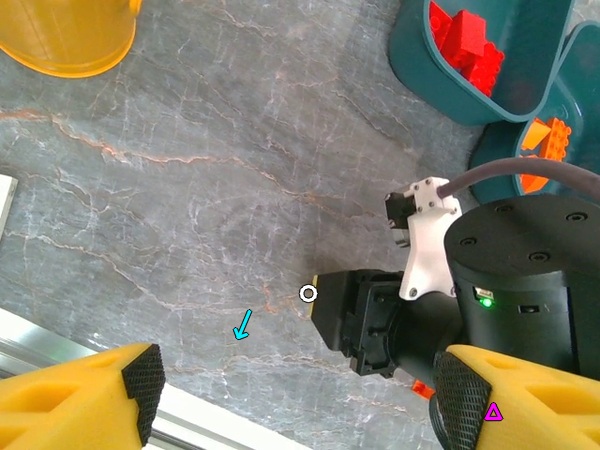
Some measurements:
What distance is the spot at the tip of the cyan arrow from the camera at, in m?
0.297 metres

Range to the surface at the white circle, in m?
0.323 metres

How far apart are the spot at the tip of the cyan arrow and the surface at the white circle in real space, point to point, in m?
0.071 metres

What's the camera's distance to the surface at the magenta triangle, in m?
0.069 metres

